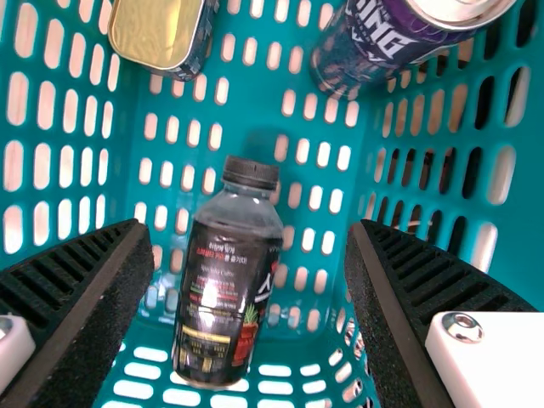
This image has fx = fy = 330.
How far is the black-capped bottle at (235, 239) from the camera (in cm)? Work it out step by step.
Real span ≈ 15.9 cm
Opposite edges: (205, 385), (252, 161)
Span in pixels = √((252 − 205)² + (385 − 161)²) = 229 px
Distance = focal length × real span / span in pixels = 330 × 15.9 / 229 = 22.9 cm
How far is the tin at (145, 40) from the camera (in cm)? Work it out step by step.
Real span ≈ 6.7 cm
Opposite edges: (110, 40), (208, 40)
Span in pixels = 208 − 110 = 98 px
Distance = focal length × real span / span in pixels = 330 × 6.7 / 98 = 22.6 cm
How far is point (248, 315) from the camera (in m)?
0.224
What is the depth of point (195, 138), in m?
0.274
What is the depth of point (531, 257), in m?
0.123
